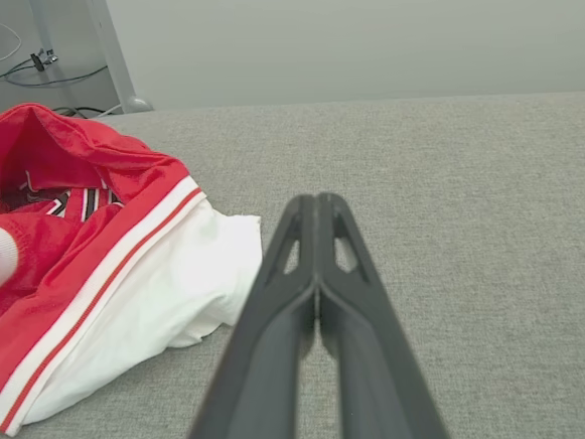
Query: I'd like the distance from the camera to pixel (199, 127). (Unit: centimeters) Format: JSON
Result: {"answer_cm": 44.4}
Query: Distance of pixel (290, 143) from camera < 100 cm? Format: JSON
Result: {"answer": true}
Query: Work out how far pixel (290, 143) is from pixel (137, 302). (Unit: centimeters) Format: JSON
Result: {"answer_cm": 19.2}
Query: Pixel (55, 125) or pixel (243, 59): which one is farther away from the camera? Format: JSON
Result: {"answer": "pixel (243, 59)"}
Query: How far off is pixel (113, 316) from whoever took this picture, in centimeters? Format: JSON
Result: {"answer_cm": 26.4}
Query: how about pixel (137, 302), is it farther than 60 cm from the camera
Format: JSON
Result: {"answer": false}
Query: For the log: distance between pixel (480, 356) and pixel (199, 127), in centimeters? Format: JSON
Result: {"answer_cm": 30.6}
Query: Estimate how far from the lens pixel (480, 356) is. (Unit: centimeters) Format: JSON
Result: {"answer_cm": 24.5}
